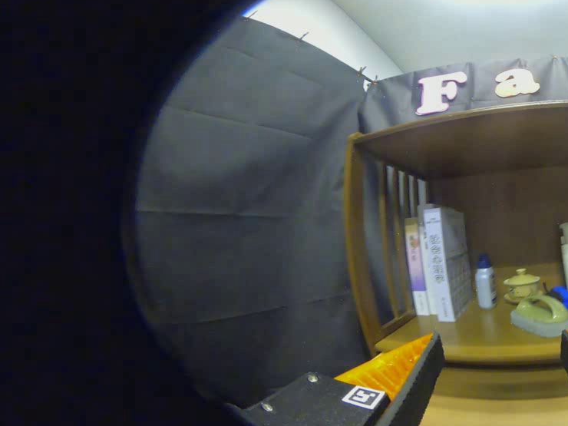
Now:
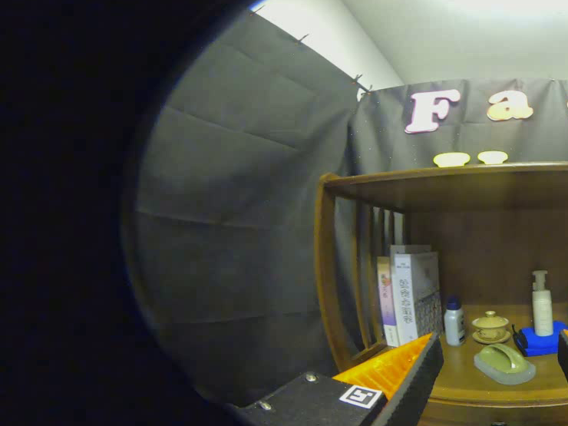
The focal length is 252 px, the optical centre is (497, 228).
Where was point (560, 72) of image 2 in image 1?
[561, 51]
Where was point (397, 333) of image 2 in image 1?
[427, 299]
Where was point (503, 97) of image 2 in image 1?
[509, 75]
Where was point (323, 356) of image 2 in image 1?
[349, 341]
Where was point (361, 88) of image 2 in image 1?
[366, 80]
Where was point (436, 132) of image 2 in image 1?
[446, 113]
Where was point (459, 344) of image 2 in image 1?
[491, 305]
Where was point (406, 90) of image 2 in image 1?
[412, 77]
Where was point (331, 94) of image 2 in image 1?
[337, 86]
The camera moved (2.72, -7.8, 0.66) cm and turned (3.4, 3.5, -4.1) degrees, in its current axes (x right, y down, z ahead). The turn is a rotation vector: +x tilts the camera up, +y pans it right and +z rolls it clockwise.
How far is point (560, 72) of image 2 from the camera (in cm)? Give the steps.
Same point in image 1: (561, 51)
Lens distortion: too large to triangulate
Depth by eye ≈ 227.2 cm
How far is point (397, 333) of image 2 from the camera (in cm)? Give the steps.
Same point in image 1: (427, 299)
Lens distortion: too large to triangulate
Depth by eye ≈ 47.2 cm
